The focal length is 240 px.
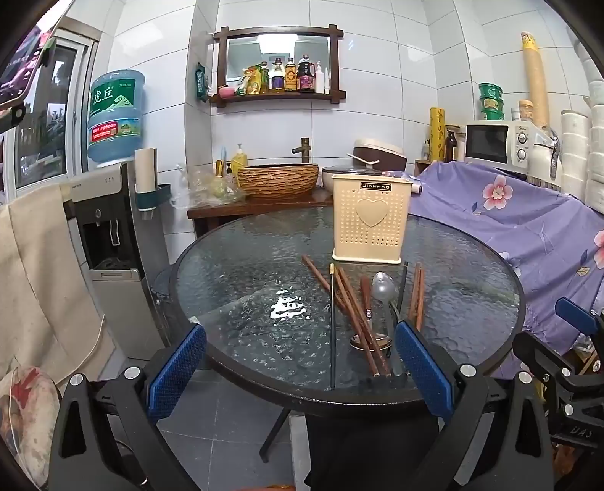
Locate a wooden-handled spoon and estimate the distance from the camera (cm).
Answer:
(366, 300), 30.1 cm

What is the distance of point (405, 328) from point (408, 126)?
5.181ft

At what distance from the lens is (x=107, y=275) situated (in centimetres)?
73.4

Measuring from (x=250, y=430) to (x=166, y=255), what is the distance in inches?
34.56

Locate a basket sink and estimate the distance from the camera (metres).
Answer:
[279, 182], 0.943 metres

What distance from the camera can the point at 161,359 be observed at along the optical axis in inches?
2.82

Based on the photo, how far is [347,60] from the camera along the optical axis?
109.5 centimetres

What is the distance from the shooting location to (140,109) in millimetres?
695

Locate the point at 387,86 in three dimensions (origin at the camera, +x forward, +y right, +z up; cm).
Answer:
(117.1, 54.3, 102.5)

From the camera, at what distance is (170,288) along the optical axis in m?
0.35

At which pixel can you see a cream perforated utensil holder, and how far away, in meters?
[371, 222], 0.400 meters

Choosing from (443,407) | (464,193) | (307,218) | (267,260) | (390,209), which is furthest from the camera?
(464,193)

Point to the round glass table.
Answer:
(244, 273)

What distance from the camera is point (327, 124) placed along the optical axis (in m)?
1.25

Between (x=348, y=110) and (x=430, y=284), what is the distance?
1246 millimetres

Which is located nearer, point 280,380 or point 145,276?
point 280,380

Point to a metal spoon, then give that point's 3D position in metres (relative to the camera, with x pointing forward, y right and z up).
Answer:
(384, 291), at (0.313, 0.117, -0.064)

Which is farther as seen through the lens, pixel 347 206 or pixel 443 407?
pixel 347 206

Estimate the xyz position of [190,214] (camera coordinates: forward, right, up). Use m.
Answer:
(0.915, -0.473, 0.134)

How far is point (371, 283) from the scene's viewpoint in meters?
0.36

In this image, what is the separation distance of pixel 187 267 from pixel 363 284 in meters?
0.33

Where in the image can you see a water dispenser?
(111, 228)

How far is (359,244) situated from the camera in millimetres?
423
